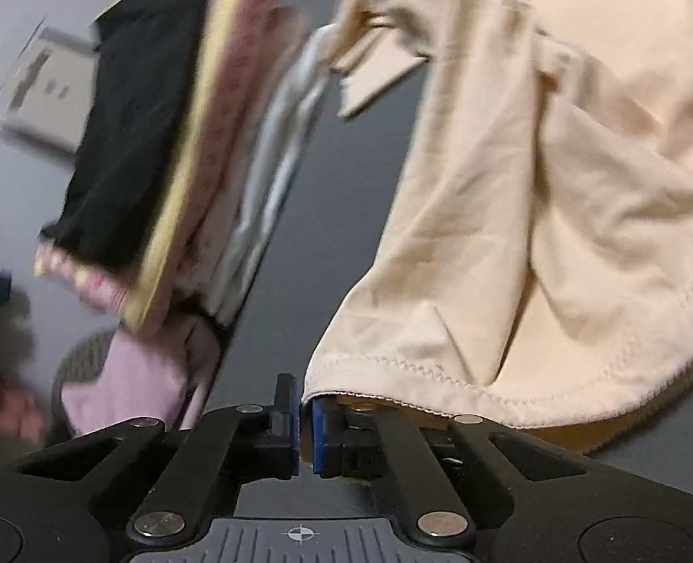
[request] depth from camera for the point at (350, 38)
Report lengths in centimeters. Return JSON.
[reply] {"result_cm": 28.8}
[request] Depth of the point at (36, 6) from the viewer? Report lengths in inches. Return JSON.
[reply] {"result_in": 44.9}
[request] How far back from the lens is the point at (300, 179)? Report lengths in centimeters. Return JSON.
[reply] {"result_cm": 29.5}
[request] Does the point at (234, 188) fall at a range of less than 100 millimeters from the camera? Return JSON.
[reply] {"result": false}
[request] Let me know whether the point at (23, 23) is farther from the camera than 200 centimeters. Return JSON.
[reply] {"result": false}
